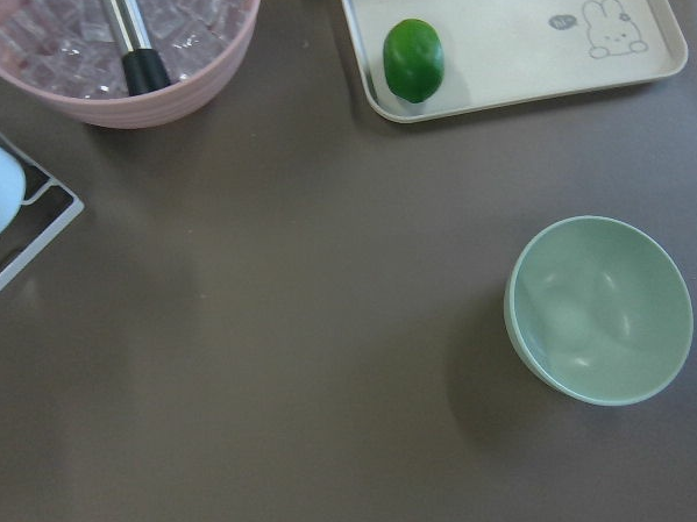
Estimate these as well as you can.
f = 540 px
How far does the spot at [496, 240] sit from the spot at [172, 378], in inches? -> 10.6 inches
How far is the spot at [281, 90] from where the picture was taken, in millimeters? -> 456 millimeters
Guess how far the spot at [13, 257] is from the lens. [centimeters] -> 39.4 centimeters
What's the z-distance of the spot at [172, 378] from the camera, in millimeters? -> 385 millimeters
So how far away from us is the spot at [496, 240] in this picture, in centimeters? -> 43.8 centimeters
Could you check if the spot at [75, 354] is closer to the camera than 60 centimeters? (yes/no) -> yes
